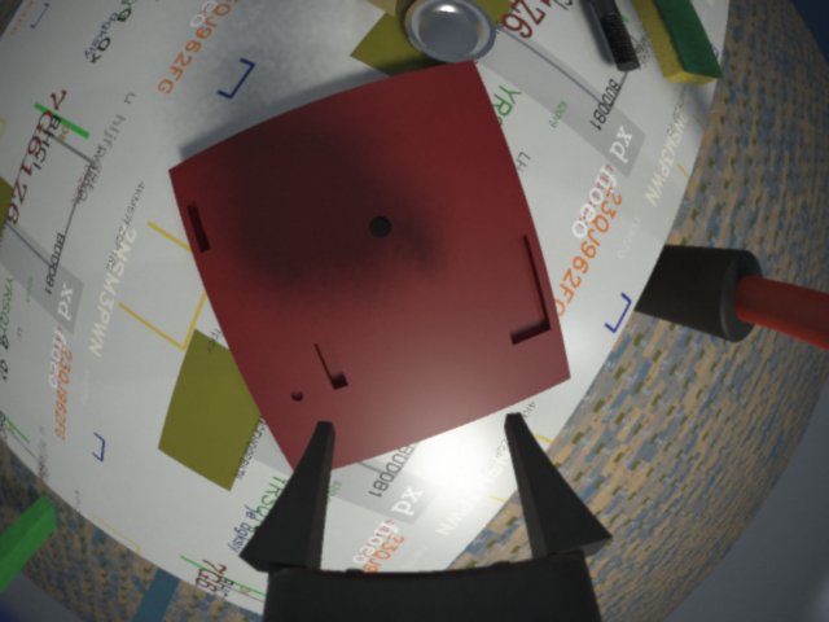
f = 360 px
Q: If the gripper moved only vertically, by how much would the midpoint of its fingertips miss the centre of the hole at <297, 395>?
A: 0.064 metres
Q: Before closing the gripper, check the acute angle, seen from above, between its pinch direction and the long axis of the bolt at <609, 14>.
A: 81°
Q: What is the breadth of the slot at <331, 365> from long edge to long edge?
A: 0.009 metres
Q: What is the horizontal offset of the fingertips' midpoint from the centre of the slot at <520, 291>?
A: 0.080 metres
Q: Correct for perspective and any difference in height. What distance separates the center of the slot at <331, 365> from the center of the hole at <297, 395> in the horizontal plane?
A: 0.028 metres
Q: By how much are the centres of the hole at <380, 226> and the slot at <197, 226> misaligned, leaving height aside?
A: 0.103 metres
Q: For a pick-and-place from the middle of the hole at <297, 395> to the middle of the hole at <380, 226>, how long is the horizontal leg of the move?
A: 0.106 metres
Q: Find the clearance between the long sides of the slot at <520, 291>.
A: 0.027 metres
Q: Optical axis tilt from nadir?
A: 13°
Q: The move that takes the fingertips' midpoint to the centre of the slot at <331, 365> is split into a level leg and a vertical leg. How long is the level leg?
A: 0.041 metres
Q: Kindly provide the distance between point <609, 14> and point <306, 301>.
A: 0.293 metres
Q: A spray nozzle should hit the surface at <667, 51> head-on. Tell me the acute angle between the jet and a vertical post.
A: 89°
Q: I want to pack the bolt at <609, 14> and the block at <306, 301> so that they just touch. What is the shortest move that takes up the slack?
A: 0.118 metres
